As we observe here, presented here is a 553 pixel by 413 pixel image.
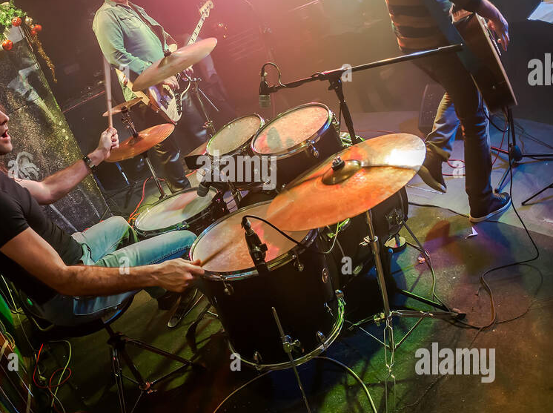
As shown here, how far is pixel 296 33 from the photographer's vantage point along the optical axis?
8.23m

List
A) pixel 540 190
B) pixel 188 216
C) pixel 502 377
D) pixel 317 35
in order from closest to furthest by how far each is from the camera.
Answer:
1. pixel 502 377
2. pixel 188 216
3. pixel 540 190
4. pixel 317 35

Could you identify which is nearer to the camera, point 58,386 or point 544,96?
point 58,386

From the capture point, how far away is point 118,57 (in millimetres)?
5843

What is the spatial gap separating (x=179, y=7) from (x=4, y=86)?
5607 millimetres

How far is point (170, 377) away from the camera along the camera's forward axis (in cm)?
336

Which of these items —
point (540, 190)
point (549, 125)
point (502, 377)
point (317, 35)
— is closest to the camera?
point (502, 377)

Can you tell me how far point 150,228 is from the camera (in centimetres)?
340

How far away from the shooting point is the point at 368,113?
707cm

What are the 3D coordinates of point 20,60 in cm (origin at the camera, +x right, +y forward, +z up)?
(-307, 536, 175)

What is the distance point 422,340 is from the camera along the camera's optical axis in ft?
10.0

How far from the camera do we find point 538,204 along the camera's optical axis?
3956mm

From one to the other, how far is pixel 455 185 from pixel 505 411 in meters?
2.60

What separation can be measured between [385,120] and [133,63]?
3.40 meters

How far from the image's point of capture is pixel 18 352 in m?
3.72

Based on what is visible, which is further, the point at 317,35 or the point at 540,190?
the point at 317,35

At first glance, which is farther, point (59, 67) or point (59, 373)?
point (59, 67)

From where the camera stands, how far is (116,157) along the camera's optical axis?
13.7 feet

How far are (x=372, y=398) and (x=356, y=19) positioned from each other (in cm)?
698

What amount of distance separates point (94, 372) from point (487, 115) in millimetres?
3795

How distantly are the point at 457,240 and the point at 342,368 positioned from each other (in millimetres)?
1537

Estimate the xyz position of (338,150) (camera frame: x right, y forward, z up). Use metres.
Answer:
(0.41, 3.25, 0.38)

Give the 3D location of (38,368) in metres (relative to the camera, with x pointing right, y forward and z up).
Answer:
(-2.07, 3.91, -1.41)
